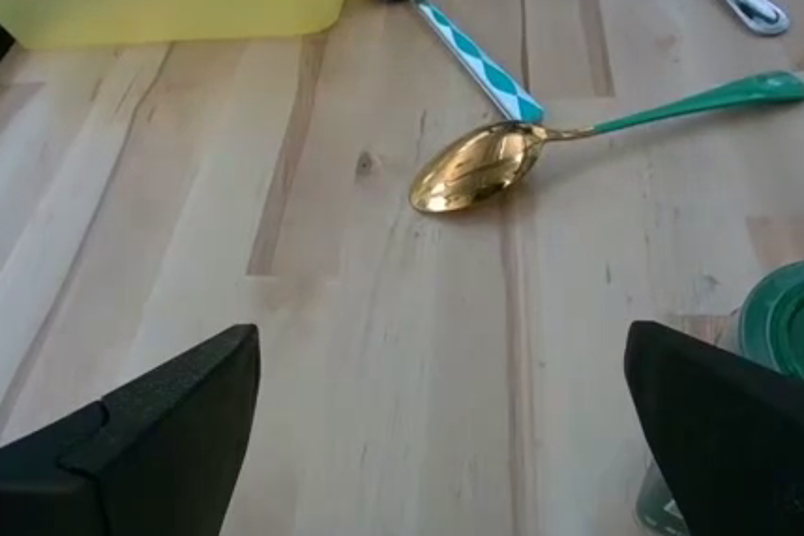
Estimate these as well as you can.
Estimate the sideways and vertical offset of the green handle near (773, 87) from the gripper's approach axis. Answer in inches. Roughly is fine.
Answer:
Right 7 in / up 1 in.
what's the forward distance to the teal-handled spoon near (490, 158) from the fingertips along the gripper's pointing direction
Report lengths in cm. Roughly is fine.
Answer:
18 cm.
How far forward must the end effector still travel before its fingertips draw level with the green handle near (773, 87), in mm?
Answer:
198 mm.
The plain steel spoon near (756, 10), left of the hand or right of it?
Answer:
Right.
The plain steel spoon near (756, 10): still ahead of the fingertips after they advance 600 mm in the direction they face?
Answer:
No.
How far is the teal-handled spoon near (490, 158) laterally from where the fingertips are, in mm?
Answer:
Right 36 mm.
